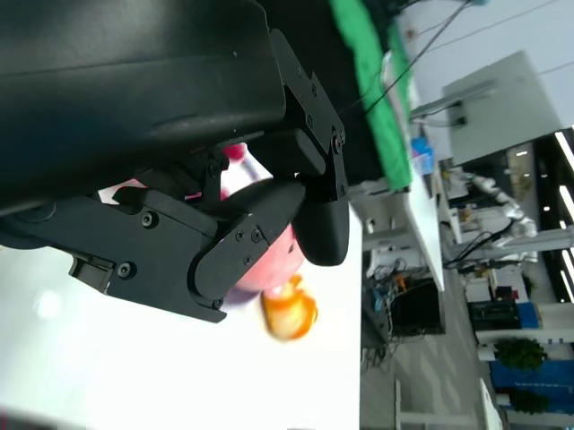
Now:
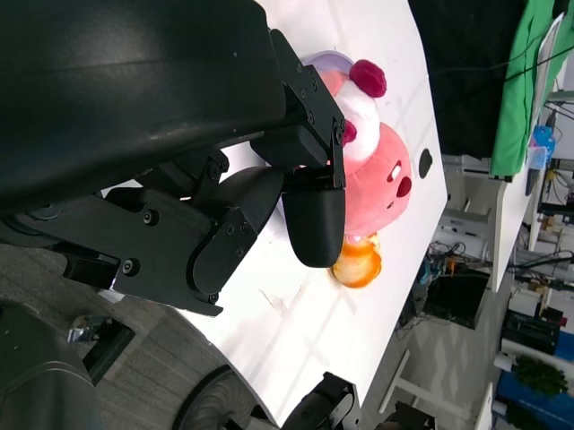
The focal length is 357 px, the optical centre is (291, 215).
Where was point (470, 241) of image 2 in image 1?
[407, 254]
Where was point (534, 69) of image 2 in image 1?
[385, 96]
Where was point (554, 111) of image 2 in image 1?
[421, 124]
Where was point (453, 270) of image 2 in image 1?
[404, 286]
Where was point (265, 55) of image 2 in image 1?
on the gripper
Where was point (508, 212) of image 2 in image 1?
[421, 217]
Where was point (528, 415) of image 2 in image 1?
[528, 394]
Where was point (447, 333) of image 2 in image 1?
[425, 347]
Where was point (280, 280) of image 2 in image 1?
[217, 360]
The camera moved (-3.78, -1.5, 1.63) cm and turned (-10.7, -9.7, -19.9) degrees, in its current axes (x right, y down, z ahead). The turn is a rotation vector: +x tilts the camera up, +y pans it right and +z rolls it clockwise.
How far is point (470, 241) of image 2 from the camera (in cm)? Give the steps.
Same point in image 1: (407, 254)
Lens distortion: small
Without the rotation = (407, 254) rotated by (10.7, 9.7, 19.9) degrees = (465, 239)
Disparity in x = 465 − 470 = -5 px, too small to triangulate
Depth ≈ 258.2 cm
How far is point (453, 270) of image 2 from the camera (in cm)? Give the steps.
Same point in image 1: (404, 286)
Lens distortion: small
Without the rotation = (404, 286) rotated by (10.7, 9.7, 19.9) degrees = (448, 268)
Disparity in x = 448 − 453 = -5 px, too small to triangulate
Depth ≈ 285.7 cm
